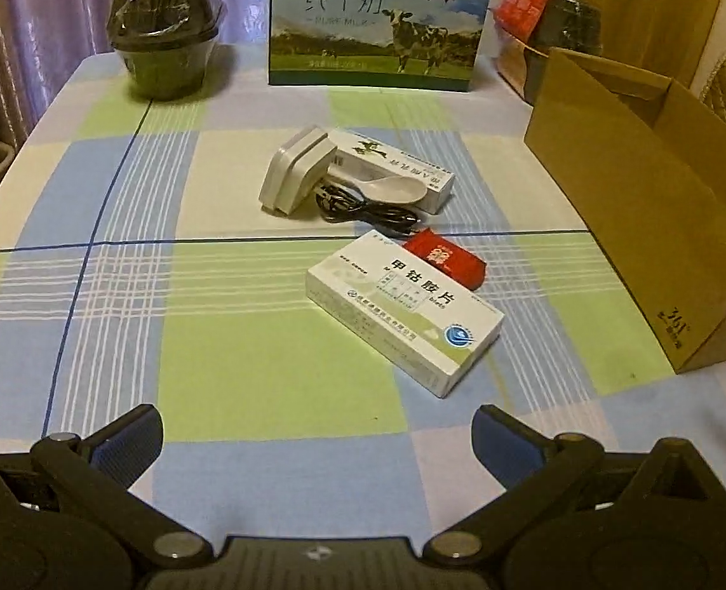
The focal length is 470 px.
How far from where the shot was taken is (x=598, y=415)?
0.291m

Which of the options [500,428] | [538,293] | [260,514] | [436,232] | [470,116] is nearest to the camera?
[500,428]

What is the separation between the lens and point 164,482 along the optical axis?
22.4 centimetres

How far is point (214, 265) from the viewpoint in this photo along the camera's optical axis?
1.103 ft

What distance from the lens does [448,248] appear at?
1.151 ft

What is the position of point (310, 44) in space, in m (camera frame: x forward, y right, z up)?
(0.512, -0.057, 0.302)

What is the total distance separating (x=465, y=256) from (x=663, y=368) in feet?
0.630

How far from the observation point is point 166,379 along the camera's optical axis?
268 millimetres

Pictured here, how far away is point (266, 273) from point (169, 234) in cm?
9.0

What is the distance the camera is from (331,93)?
1.789 feet

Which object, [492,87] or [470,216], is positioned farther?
[492,87]

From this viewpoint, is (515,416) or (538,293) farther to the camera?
(538,293)

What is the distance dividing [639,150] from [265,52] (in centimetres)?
52.3

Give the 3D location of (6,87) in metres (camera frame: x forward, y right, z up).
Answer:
(1.101, -1.141, 0.685)

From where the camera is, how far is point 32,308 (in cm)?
28.3

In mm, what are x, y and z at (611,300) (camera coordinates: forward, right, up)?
(371, 217, -5)

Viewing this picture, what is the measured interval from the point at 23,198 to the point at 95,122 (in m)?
0.143

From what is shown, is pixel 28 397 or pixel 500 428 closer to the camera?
pixel 500 428

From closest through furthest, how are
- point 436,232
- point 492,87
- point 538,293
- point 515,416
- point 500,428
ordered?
1. point 500,428
2. point 515,416
3. point 538,293
4. point 436,232
5. point 492,87

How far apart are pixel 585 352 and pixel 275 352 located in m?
0.226

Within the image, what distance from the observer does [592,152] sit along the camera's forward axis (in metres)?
0.410

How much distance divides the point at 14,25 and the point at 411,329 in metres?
1.573

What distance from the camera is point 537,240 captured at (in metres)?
0.410
